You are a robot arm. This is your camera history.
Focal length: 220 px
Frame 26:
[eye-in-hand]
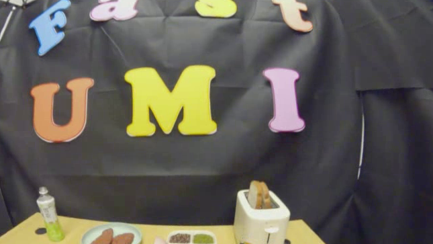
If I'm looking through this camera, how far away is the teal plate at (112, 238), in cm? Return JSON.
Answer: {"estimate_cm": 52.3}
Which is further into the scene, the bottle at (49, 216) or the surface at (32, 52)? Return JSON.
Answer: {"estimate": "surface at (32, 52)"}
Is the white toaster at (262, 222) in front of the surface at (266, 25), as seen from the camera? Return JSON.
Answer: {"estimate": true}
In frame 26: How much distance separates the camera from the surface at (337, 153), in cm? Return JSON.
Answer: {"estimate_cm": 89.7}
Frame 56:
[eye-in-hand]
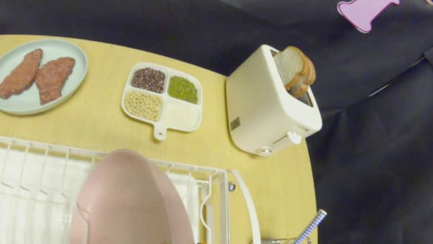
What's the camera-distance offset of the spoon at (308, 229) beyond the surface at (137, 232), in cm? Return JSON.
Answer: {"estimate_cm": 9.8}
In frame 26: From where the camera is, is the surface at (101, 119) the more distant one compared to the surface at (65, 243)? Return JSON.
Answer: {"estimate": true}
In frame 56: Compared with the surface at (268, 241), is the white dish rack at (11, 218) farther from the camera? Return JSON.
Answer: {"estimate": false}
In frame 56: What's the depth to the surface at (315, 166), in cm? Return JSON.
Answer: {"estimate_cm": 93.4}
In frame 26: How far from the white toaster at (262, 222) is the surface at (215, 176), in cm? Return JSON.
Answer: {"estimate_cm": 36.2}
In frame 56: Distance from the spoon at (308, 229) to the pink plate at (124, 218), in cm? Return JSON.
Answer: {"estimate_cm": 25.7}
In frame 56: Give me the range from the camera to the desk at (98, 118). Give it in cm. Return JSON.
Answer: {"estimate_cm": 34.4}
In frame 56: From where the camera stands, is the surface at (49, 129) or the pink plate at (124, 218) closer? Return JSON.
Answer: {"estimate": "pink plate at (124, 218)"}
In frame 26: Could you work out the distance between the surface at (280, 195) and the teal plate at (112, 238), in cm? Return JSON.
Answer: {"estimate_cm": 69.0}
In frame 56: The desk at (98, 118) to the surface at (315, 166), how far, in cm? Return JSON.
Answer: {"estimate_cm": 93.2}
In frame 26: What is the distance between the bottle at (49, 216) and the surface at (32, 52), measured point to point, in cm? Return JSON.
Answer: {"estimate_cm": 88.9}
